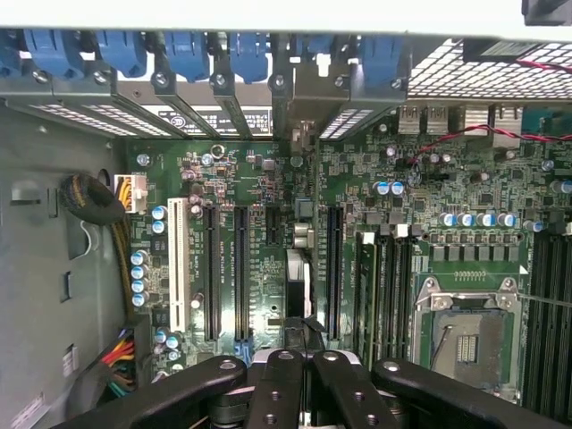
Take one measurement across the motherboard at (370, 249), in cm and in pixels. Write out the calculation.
Actual size: about 27.7 cm
Edges: (131, 231), (536, 263)
Apparent size = sqrt((536 - 131)^2 + (263 - 231)^2) = 406 px
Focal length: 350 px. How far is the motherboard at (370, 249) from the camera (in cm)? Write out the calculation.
Distance from the camera = focal length * actual size / apparent size = 350 * 27.7 / 406 = 23.9 cm
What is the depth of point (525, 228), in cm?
24.0
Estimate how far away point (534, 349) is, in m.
0.246
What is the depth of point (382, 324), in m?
0.241
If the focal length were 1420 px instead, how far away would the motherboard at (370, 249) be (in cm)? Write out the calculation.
Distance from the camera = focal length * actual size / apparent size = 1420 * 27.7 / 406 = 96.9 cm
